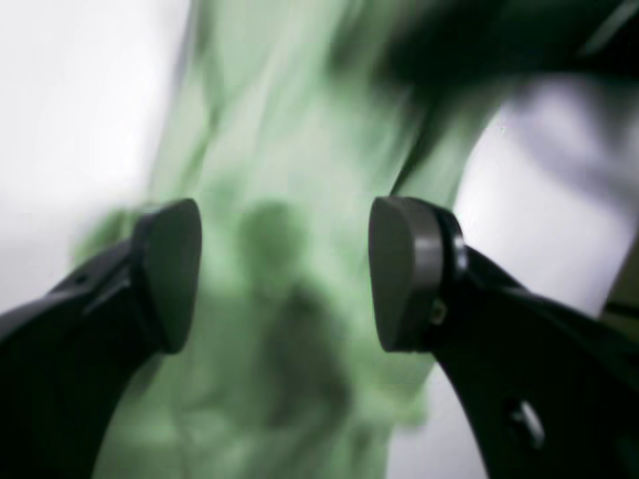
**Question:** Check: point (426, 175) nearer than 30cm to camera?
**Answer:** yes

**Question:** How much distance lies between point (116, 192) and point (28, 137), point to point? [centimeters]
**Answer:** 3.7cm

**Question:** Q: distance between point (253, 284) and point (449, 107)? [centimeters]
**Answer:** 13.3cm

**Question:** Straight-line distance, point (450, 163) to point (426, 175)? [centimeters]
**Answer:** 1.4cm

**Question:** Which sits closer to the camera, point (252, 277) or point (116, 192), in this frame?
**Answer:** point (116, 192)

